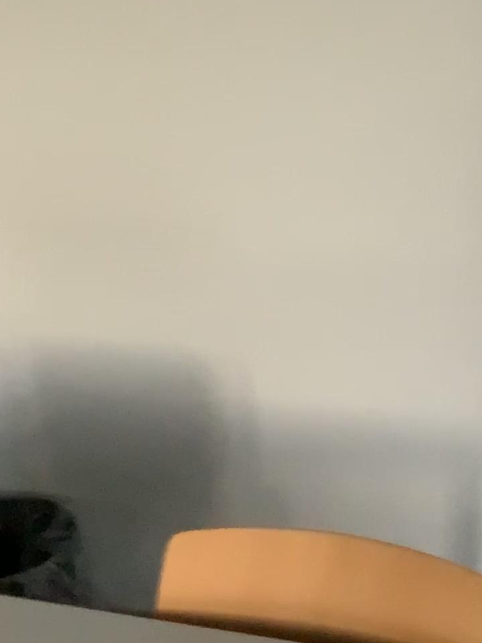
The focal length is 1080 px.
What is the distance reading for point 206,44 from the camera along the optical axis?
6.08 feet

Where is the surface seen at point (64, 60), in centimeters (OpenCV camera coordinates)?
(-30, -45, 194)

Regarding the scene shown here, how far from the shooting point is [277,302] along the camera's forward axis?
6.59 feet

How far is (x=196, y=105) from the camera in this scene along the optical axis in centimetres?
190

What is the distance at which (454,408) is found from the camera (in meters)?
1.99

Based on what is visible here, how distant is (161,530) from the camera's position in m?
2.29

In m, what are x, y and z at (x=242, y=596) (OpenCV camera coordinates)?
(0.00, 0.33, 1.28)

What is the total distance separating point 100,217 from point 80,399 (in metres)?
0.40

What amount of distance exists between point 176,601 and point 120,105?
0.97 m

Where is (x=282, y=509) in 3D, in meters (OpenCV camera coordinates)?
(0.08, 0.39, 2.20)

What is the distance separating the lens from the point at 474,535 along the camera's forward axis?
208cm

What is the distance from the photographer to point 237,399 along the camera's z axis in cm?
212

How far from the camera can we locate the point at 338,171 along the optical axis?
1876 mm

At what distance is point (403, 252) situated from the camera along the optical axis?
6.22 ft
